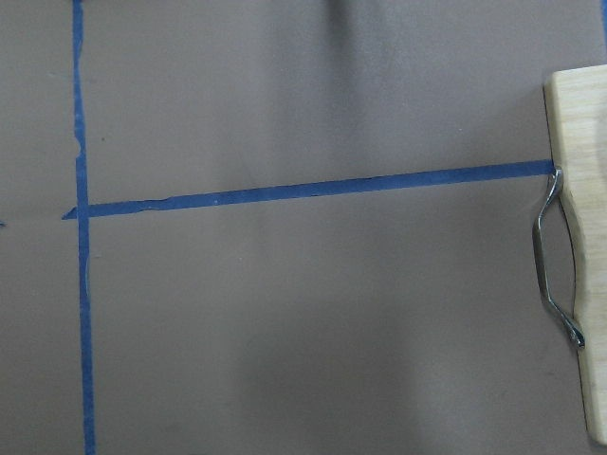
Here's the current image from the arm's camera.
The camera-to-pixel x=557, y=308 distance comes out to 29.1 centimeters.
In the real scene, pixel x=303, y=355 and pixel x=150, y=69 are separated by 25.6 centimeters, point to point.
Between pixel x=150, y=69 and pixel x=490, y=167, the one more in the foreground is pixel x=490, y=167.
